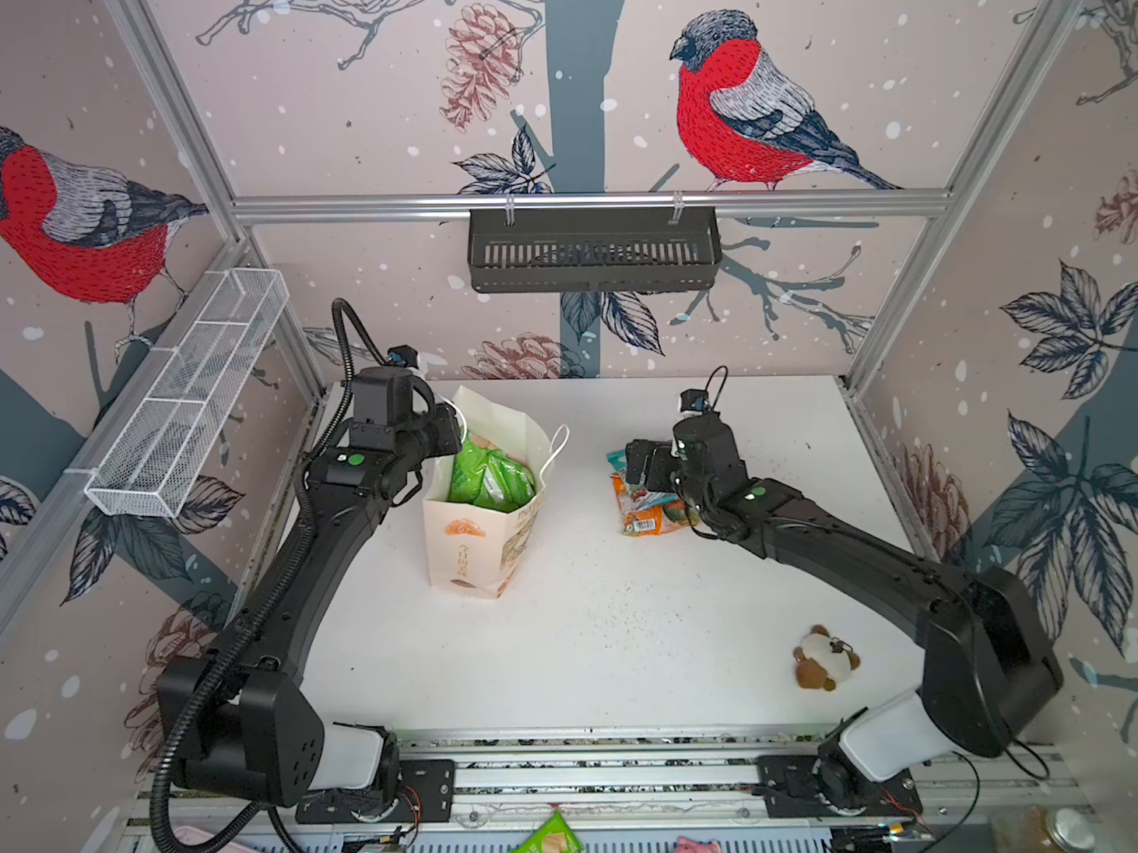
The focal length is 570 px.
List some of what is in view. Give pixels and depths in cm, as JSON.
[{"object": "white wire mesh basket", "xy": [246, 303], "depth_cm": 93.3}, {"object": "black hanging metal shelf", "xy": [564, 254], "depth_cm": 106.7}]
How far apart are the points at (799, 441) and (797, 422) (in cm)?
5.5
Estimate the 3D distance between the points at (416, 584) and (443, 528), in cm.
22.0
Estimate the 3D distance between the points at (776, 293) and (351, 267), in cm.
81.6
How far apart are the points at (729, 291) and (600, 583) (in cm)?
61.2
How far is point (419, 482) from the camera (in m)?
0.694
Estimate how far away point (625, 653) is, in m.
0.867
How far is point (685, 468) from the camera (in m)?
0.680
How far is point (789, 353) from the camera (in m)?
1.217
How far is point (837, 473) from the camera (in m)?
1.078
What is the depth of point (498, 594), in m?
0.911
